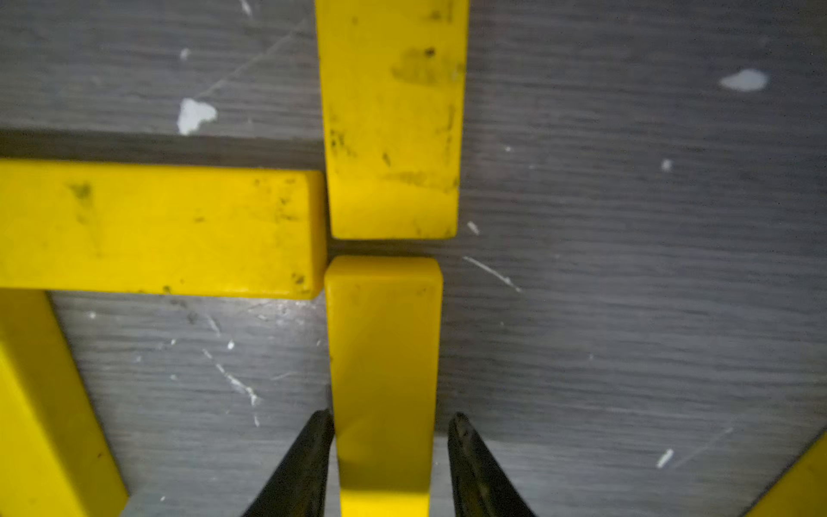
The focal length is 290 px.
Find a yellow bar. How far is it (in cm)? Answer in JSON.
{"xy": [377, 489], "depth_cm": 8.4}
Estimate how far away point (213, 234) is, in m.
0.065
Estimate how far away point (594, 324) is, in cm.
8.6
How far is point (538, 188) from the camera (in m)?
0.075
